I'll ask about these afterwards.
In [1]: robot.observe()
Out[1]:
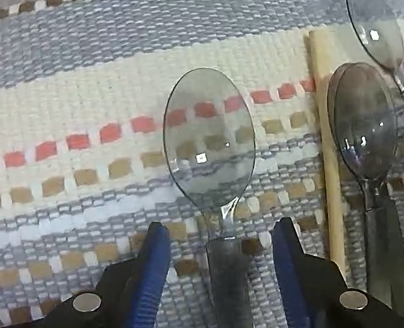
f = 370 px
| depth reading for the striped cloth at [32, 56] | 5.5 in |
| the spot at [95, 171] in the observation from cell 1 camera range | 5.3 in |
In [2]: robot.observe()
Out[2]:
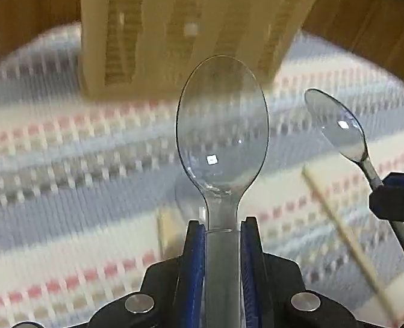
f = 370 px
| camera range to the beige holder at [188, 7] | 9.6 in |
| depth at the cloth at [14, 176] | 9.6 in |
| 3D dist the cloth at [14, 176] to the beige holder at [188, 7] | 6.9 in |
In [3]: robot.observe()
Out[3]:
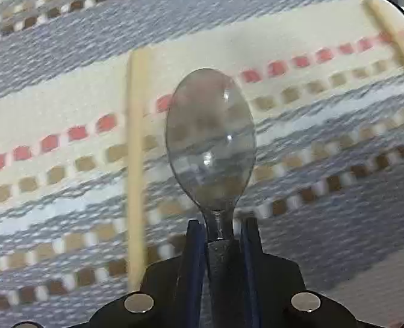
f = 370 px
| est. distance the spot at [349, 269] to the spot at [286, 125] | 2.6 in |
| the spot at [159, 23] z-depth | 6.5 in |
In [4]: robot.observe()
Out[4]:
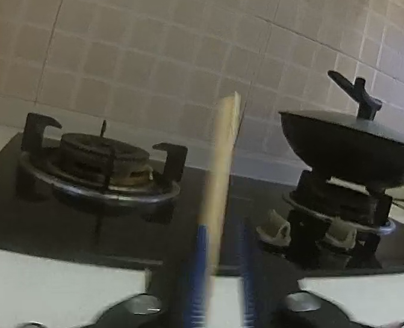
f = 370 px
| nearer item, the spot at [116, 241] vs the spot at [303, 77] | The spot at [116, 241] |
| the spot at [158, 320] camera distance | 3.0 in |
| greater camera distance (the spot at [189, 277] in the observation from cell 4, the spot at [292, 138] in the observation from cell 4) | The spot at [292, 138] in the observation from cell 4 |
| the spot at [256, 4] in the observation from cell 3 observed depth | 6.8 in |
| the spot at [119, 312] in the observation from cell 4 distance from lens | 3.1 in |
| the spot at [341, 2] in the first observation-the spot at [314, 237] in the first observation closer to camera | The spot at [314, 237] in the first observation |
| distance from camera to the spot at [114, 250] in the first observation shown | 5.1 in |
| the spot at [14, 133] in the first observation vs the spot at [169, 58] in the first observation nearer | The spot at [14, 133] in the first observation |
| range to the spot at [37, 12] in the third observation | 6.6 in |
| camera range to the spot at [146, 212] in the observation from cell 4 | 15.9 in |
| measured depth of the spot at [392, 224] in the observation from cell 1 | 5.8 in |
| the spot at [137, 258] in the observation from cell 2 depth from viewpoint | 9.2 in |
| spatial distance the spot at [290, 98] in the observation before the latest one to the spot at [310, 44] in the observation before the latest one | 1.3 in |
